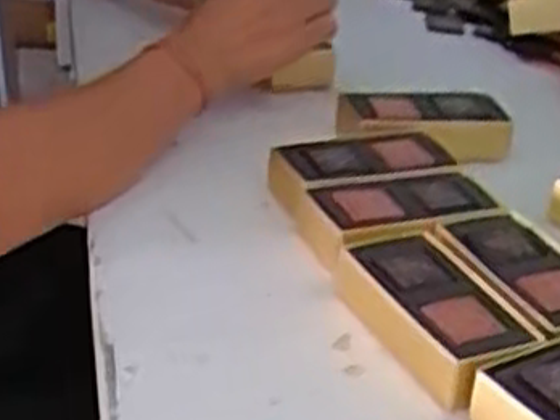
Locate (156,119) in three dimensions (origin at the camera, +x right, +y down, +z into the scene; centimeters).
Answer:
(-8.0, -5.9, 75.1)

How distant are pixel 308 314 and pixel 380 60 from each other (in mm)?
426

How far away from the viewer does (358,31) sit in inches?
40.27

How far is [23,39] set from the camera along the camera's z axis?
2.48 m

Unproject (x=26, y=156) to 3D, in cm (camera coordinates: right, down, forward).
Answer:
(-13.8, -2.9, 62.9)

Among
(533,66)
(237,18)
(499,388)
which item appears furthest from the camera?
(533,66)

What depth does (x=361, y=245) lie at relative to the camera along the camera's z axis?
0.63 meters

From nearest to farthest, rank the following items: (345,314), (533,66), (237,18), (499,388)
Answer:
1. (499,388)
2. (345,314)
3. (237,18)
4. (533,66)

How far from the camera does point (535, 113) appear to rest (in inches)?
35.73

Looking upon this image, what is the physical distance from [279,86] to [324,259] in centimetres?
22.7

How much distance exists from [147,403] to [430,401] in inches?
5.40

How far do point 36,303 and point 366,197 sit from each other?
274 mm

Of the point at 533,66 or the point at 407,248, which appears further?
the point at 533,66

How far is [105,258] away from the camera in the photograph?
0.64m

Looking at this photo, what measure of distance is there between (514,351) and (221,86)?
32.0 cm

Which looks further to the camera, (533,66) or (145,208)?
(533,66)

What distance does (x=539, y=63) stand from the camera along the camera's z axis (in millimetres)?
943

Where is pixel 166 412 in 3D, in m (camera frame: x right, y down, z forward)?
(-0.053, 0.095, 0.528)

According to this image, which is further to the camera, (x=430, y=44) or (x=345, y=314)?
(x=430, y=44)

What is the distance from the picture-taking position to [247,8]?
751 millimetres

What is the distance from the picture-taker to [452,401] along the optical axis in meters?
0.55

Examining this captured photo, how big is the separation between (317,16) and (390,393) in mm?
326

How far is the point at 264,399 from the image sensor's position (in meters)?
0.54
